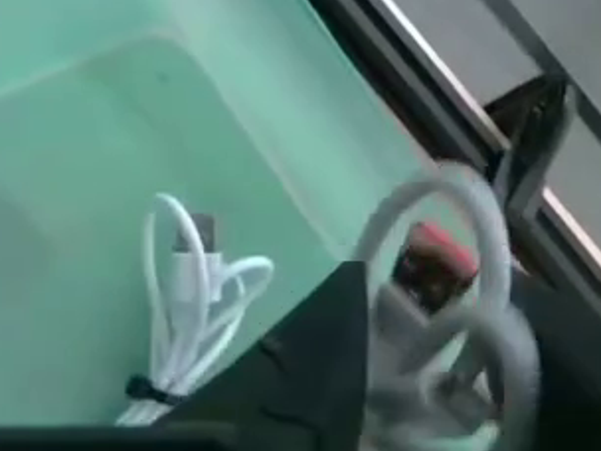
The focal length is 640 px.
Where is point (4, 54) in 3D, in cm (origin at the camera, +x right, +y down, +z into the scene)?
(-9.4, -5.5, 21.5)

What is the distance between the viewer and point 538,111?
0.900 feet

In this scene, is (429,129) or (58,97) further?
(429,129)

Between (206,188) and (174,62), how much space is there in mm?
50

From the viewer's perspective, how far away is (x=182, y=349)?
208mm

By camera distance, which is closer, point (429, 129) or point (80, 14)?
point (80, 14)

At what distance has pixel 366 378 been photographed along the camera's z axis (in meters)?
0.099

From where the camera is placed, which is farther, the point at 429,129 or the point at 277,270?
the point at 429,129

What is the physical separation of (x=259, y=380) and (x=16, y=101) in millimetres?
186

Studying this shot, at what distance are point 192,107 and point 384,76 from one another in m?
0.081

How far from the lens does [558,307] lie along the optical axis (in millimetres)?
83

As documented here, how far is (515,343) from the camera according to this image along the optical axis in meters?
0.083

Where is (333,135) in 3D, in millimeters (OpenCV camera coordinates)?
(12, -33, 231)

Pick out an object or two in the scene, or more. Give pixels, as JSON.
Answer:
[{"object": "white cable", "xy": [190, 305]}, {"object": "grey cable coil", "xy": [441, 293]}]

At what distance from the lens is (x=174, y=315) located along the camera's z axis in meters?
0.208

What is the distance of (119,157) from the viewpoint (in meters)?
0.229

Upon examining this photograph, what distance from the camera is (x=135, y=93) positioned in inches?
9.32

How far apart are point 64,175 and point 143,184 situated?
0.025 metres
